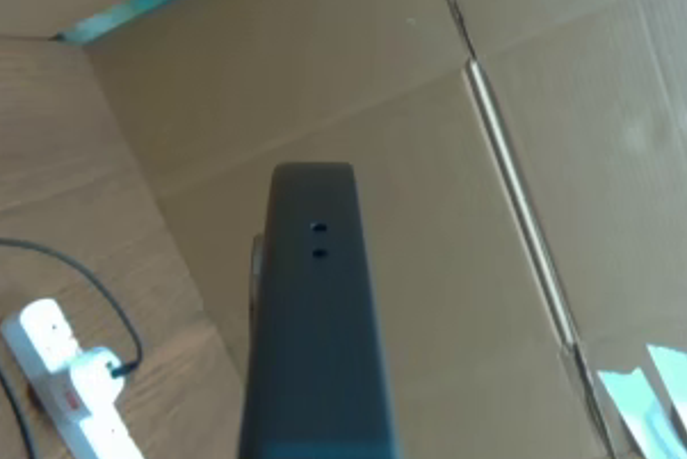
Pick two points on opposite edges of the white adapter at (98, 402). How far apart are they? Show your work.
Actual size ≈ 6.4 cm
Endpoints: (58, 427), (122, 389)
Size in the image = √((122 − 58)² + (427 − 389)²) = 74 px
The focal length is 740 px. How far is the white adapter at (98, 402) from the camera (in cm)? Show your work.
Distance from the camera = focal length × actual size ÷ size in the image = 740 × 6.4 ÷ 74 = 64.0 cm
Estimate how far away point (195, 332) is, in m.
0.961
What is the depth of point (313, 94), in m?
0.905
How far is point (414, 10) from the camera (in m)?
0.859
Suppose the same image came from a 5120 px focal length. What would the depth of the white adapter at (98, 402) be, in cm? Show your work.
Distance from the camera = focal length × actual size ÷ size in the image = 5120 × 6.4 ÷ 74 = 442.8 cm
